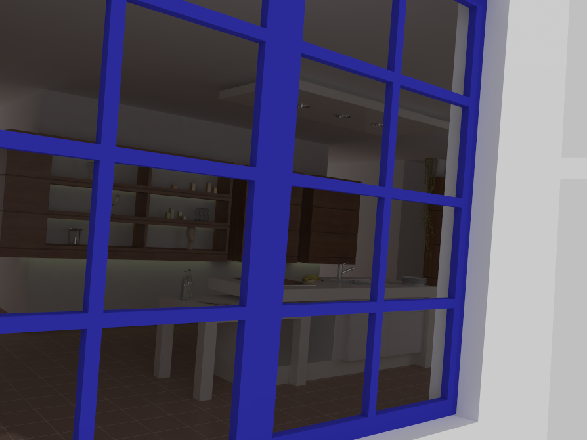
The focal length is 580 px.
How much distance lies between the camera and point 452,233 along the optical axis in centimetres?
203

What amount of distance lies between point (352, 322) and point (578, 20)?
3.38 m

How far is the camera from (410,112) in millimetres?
5370

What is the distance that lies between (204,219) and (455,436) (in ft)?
17.6

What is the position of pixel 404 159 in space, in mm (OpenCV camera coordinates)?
(1819, -982, 9528)

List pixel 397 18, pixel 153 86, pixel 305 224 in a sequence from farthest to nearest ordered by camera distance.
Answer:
pixel 305 224 > pixel 153 86 > pixel 397 18

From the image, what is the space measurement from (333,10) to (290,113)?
6.44 feet

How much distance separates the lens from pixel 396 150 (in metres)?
8.46

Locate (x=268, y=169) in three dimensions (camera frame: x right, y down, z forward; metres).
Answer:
(-0.06, -0.12, 1.43)

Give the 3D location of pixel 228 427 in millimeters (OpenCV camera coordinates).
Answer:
(-409, 1310, 3676)

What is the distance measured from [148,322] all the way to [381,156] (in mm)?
848

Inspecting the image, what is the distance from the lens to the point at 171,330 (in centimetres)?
470

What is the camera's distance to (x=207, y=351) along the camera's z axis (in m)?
4.18

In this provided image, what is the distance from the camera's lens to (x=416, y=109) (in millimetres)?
5584

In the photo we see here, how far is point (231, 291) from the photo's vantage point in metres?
4.78

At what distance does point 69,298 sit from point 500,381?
5.23m

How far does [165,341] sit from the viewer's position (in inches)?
184

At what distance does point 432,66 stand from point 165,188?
11.2ft

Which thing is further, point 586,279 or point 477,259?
point 586,279

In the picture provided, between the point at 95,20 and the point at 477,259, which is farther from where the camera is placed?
the point at 95,20

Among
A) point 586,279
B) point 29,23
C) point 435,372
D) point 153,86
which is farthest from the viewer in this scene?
point 153,86

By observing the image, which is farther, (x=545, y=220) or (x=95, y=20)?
(x=95, y=20)

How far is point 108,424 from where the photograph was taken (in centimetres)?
356
